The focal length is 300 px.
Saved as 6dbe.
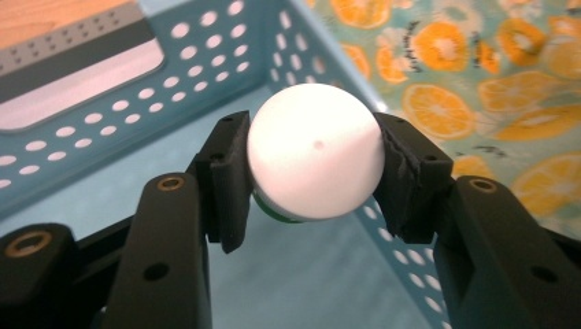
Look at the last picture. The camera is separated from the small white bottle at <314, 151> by 0.077 m.
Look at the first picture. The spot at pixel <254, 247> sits 0.180 m from the camera.
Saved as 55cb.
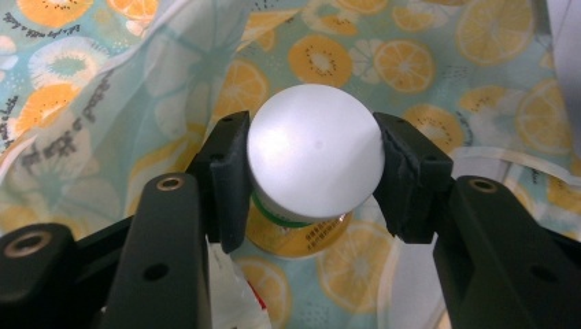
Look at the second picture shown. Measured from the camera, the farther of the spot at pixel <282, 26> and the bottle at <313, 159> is the spot at pixel <282, 26>.
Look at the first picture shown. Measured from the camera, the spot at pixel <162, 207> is 0.067 m away.
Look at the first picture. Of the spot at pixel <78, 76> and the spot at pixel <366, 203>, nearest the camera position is the spot at pixel <78, 76>.
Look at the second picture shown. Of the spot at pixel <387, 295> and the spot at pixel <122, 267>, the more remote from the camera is the spot at pixel <387, 295>.
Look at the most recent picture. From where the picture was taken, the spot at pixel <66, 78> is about 0.190 m away.
